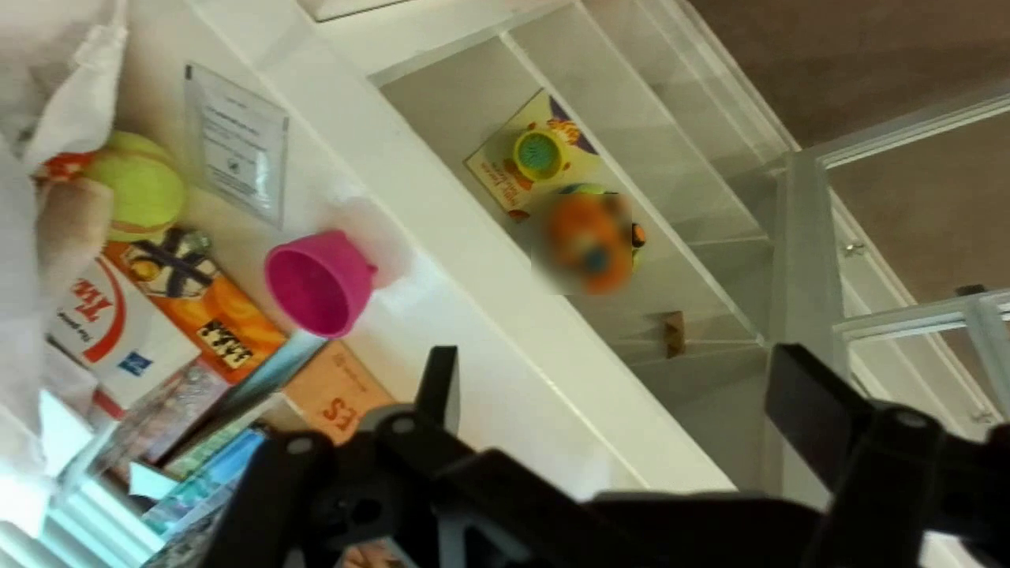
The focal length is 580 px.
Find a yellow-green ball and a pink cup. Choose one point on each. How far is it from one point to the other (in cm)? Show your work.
Yellow-green ball: pixel (131, 166), depth ≈ 31.3 cm
Pink cup: pixel (320, 298), depth ≈ 34.0 cm
Gap in the image plane ≈ 11.8 cm
Depth gap = 34.0 − 31.3 = 2.7 cm
Straight-line distance = √(gap in the image plane² + depth gap²) = √(11.8² + 2.7²) = 12.1 cm
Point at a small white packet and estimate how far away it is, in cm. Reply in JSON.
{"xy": [237, 123], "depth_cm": 31.4}
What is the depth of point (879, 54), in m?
1.01
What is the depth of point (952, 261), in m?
1.12
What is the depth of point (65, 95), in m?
0.27
